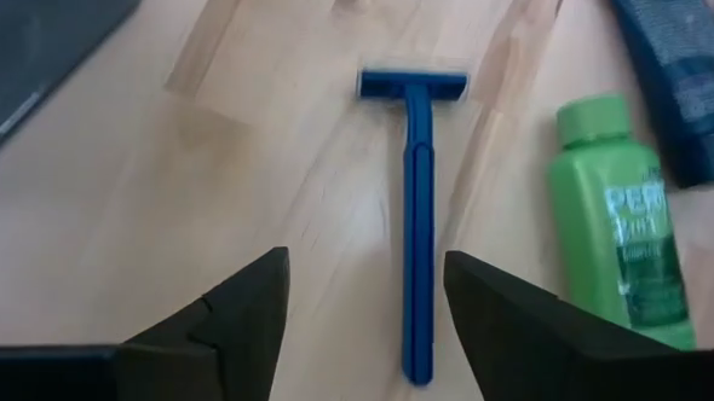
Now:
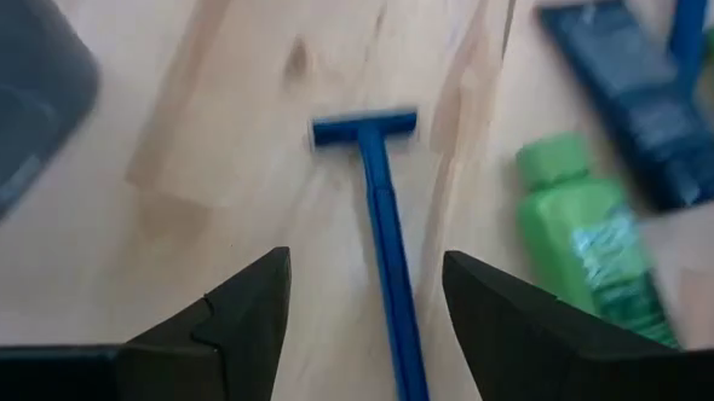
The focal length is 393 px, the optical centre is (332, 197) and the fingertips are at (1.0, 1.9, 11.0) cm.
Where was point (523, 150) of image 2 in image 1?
[565, 106]
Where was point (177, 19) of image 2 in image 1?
out of view
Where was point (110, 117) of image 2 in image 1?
[154, 22]
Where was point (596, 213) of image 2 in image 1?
[630, 175]
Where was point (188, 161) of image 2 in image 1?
[229, 78]
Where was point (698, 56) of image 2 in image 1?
out of view
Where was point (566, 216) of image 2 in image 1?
[601, 176]
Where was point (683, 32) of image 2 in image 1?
out of view
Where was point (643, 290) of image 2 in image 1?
[664, 252]
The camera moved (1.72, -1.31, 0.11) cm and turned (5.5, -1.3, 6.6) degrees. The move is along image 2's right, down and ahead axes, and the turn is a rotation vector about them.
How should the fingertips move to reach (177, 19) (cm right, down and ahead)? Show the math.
In image 1: out of view, so can't triangulate
Depth ≈ 16.9 cm
Right of the camera = (x − centre x) × depth / focal length = (177 − 332) × 16.9 / 393 = -6.7 cm
Down from the camera = (y − centre y) × depth / focal length = (19 − 197) × 16.9 / 393 = -7.7 cm
From the fingertips = (right, down, depth) − fingertips = (-6.7, -7.7, 16.9) − (1.0, 1.9, 11.0) = (-7.7, -9.6, 5.9) cm
Would closing now pinch that exact spot? no
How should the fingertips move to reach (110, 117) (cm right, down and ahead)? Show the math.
In image 1: (154, 22)
Lens distortion: small
With the camera's turn undone = (154, 22) rotated by (-5.5, 1.3, -6.6) degrees = (155, 87)
Disparity in x = 155 − 110 = 45 px
Pixels from centre = 155 − 332 = -177 px
Depth = (focal length × move right − pixels from centre × move ahead) / disparity = (393 × 1.72 − (-177) × 0.11) / 45 = (675.96 − (-19.47)) / 45 = 695.43 / 45 = 15.5 cm
Right of the camera = (x − centre x) × depth / focal length = (110 − 332) × 15.5 / 393 = -8.8 cm
Down from the camera = (y − centre y) × depth / focal length = (117 − 197) × 15.5 / 393 = -3.2 cm
From the fingertips = (right, down, depth) − fingertips = (-8.8, -3.2, 15.5) − (1.0, 1.9, 11.0) = (-9.8, -5.1, 4.5) cm
Would closing now pinch that exact spot? no
